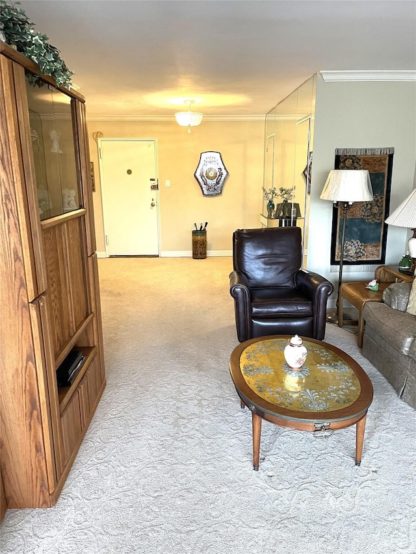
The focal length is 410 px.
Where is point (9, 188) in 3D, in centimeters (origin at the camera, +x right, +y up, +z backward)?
(-73, 33, -149)

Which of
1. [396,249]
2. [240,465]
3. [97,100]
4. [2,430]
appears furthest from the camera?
[97,100]

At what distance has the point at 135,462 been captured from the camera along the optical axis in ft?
6.87

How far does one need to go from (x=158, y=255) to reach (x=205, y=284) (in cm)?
202

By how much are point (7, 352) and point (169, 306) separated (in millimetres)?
2931

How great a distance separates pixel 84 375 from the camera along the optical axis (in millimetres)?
2342

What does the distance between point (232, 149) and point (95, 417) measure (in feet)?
17.4

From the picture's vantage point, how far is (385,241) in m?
4.32

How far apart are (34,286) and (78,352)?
0.87 metres

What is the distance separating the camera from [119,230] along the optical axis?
7039 millimetres

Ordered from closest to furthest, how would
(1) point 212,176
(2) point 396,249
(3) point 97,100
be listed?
(2) point 396,249 → (3) point 97,100 → (1) point 212,176

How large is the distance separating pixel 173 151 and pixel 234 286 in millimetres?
4261

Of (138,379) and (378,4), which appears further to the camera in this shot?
(138,379)

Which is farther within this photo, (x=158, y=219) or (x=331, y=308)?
(x=158, y=219)

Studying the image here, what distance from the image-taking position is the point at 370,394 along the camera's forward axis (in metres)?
1.96

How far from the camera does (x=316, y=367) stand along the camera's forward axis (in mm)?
2254

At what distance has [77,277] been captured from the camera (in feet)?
7.64

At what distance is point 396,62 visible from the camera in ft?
11.4

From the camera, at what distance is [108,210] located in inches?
273

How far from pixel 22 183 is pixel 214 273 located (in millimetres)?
4511

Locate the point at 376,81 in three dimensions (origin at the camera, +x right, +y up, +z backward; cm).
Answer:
(163, 189, -392)

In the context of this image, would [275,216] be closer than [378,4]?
No

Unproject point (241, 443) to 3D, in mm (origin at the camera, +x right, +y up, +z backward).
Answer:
(183, -912, -2211)
